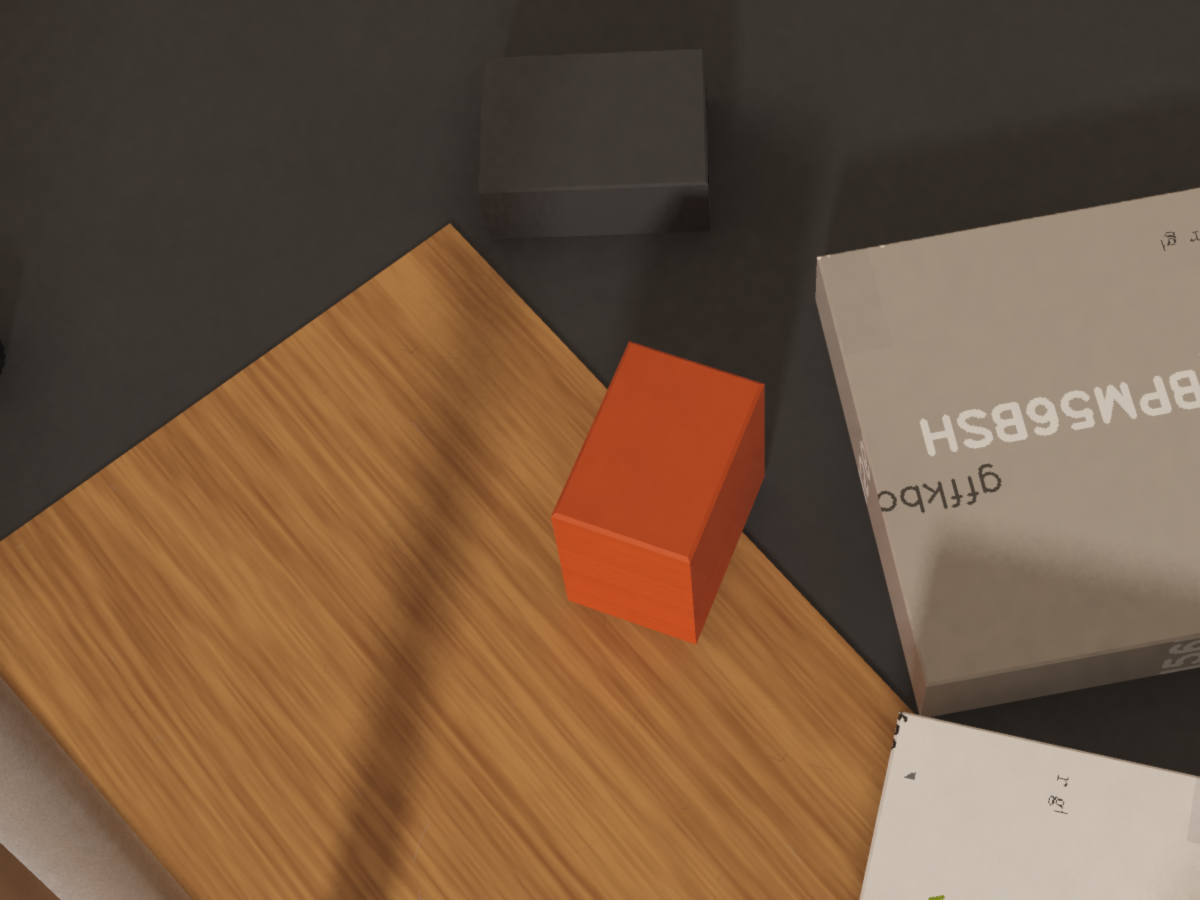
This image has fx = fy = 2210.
Operator: i need the depth for the block at <661, 491>
In centimeters, please. Leave out the unit.
Robot: 58.9
Operator: Is it more than 31 cm from the camera to the spot at pixel <983, 253>? Return a boolean.
Robot: True
Operator: From the camera, how far is the spot at pixel <405, 719> (centimeters)? Leave out the unit.
Robot: 62.8
Operator: Which has the larger depth value, the spot at pixel <1016, 758> or the spot at pixel <942, 270>?
Robot: spot at pixel <942, 270>
